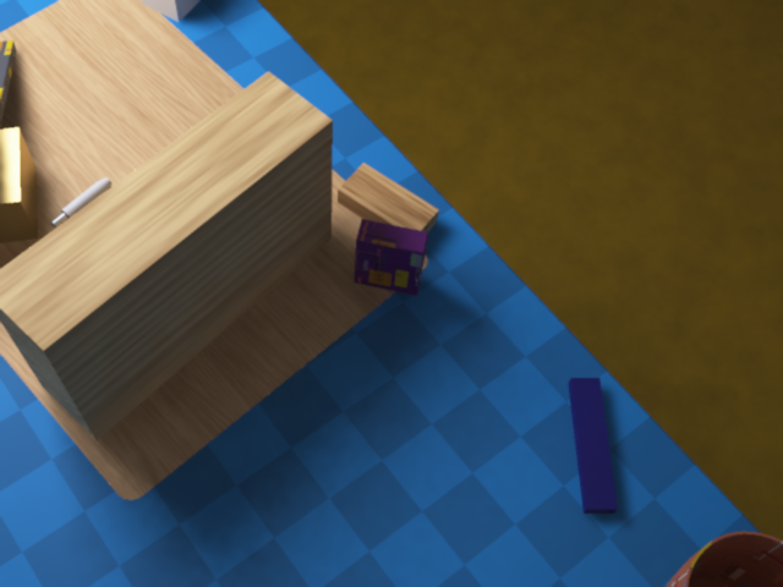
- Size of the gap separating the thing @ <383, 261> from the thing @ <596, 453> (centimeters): 11 cm
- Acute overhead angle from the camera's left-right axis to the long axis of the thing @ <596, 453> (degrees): 89 deg
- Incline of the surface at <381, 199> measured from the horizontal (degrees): 0 deg
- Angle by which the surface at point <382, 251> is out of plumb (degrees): 1 deg
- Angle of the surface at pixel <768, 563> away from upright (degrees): 3 deg
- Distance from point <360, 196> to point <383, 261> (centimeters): 7 cm
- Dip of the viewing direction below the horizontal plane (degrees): 60 deg
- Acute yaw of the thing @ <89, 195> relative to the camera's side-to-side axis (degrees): 51 deg
